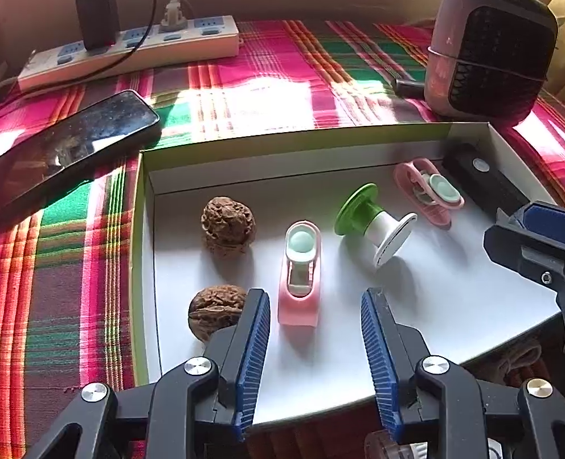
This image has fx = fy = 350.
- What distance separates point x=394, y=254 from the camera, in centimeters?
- 18.8 centimeters.
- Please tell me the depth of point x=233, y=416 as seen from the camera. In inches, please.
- 2.8 inches.
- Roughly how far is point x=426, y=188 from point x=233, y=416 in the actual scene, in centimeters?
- 17.1 centimeters.
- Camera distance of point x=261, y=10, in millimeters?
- 444 millimeters.
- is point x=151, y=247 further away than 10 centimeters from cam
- Yes.
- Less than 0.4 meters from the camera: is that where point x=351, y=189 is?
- Yes.
